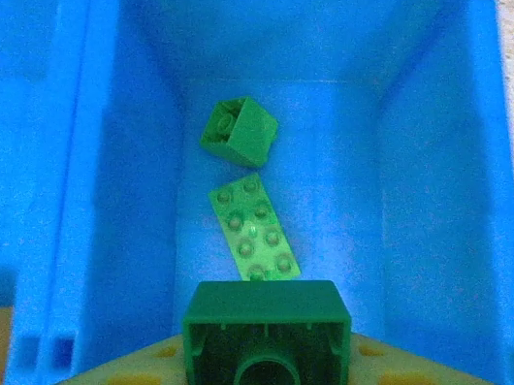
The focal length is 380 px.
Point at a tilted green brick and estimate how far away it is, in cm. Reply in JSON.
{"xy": [240, 131], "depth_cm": 21.9}
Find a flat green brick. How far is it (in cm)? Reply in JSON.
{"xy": [254, 230], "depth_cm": 21.4}
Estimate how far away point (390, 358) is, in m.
0.07
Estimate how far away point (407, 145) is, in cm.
20.3
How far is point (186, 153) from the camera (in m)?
0.24
